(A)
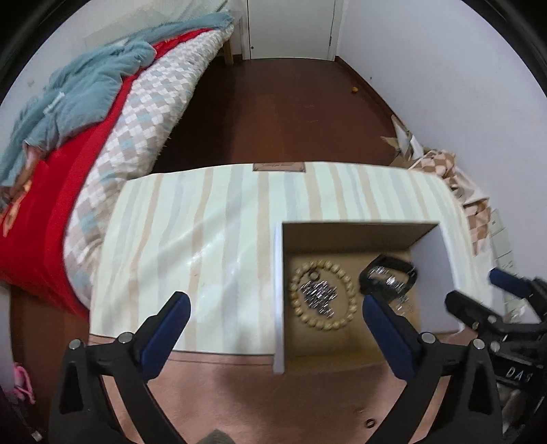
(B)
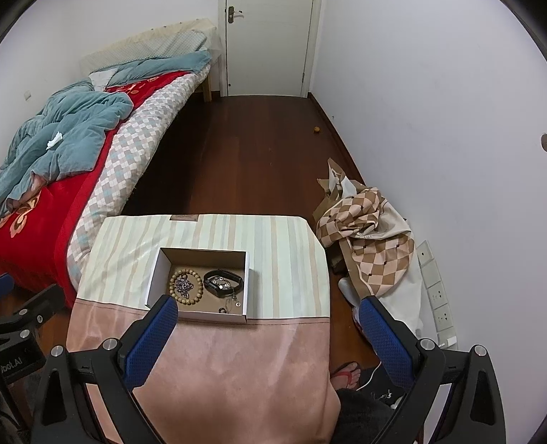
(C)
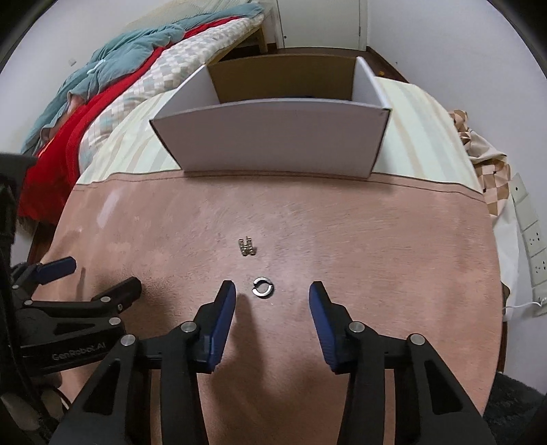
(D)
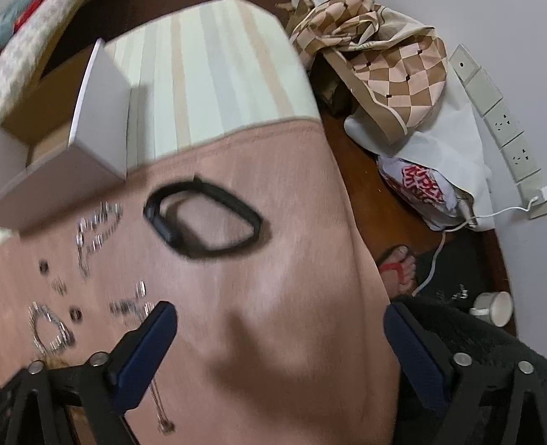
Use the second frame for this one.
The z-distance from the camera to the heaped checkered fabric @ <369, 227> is 77.7 centimeters.
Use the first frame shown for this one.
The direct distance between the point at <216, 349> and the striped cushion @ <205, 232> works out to 13.5 centimeters.
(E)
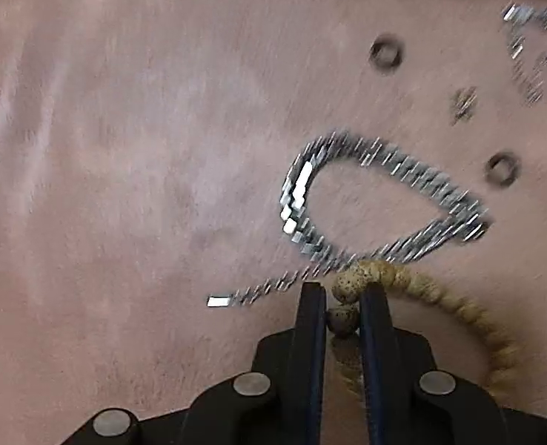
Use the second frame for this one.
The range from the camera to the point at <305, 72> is 191.3 centimeters.
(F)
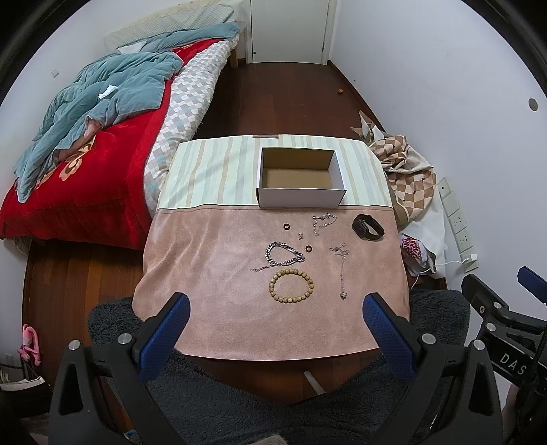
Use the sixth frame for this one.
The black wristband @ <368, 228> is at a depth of 41.7 centimeters.
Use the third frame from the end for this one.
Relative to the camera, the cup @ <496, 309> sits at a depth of 42.1 centimeters.
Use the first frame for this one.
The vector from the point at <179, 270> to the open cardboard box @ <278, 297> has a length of 13.6 centimeters.
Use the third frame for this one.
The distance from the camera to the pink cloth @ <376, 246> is 13.8 centimeters.
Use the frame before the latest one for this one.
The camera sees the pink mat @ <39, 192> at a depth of 17.5 centimeters.
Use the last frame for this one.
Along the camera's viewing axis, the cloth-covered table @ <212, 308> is 37.0 centimeters out.
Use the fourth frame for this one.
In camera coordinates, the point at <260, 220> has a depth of 16.6 centimeters.
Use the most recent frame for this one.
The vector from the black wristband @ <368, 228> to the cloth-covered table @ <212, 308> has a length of 35.5 centimeters.
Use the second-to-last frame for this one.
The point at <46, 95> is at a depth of 17.9 centimeters.
